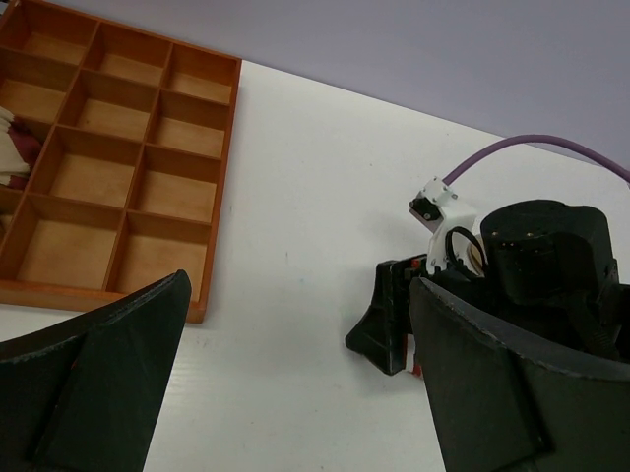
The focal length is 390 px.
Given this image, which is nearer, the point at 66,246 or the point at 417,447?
the point at 66,246

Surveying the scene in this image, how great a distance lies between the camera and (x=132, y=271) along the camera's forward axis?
386 millimetres

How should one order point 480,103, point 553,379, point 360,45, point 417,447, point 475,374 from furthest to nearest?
1. point 480,103
2. point 360,45
3. point 417,447
4. point 475,374
5. point 553,379

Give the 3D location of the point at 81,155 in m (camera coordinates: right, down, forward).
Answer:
(-0.255, -0.091, 0.419)

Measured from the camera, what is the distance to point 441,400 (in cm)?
11.4

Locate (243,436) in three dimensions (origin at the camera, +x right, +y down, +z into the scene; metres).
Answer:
(-0.065, 0.184, 0.357)

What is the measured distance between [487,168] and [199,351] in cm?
54.7

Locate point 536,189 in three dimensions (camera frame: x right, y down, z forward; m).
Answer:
(0.396, -0.087, 0.677)

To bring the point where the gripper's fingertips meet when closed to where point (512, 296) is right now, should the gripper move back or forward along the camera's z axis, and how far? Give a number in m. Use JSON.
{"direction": "forward", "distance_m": 0.116}

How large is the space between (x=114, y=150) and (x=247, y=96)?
20.8 cm

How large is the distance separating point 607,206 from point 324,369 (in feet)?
2.19

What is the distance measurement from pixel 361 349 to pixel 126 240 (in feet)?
0.86

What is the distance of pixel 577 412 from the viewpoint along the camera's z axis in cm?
5.6

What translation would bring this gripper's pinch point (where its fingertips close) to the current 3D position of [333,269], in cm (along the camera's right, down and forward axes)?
(3.0, 2.0, 31.9)

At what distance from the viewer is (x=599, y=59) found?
56.9 cm

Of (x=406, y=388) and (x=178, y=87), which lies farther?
(x=178, y=87)

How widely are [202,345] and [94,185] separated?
8.22 inches

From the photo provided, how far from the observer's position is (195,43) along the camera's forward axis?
556 mm

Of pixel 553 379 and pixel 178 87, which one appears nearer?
pixel 553 379

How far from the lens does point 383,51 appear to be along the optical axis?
0.56m

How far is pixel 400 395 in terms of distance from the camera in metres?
0.42

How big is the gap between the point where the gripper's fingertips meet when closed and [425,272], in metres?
0.21

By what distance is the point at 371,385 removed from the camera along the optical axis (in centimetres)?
41.9

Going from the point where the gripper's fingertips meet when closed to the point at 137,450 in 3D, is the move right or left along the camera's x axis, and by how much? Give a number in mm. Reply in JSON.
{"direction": "left", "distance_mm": 44}

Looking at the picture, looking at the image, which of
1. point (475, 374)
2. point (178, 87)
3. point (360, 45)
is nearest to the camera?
point (475, 374)

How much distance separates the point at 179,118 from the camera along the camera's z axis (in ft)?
1.59

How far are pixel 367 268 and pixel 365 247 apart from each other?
3.0cm
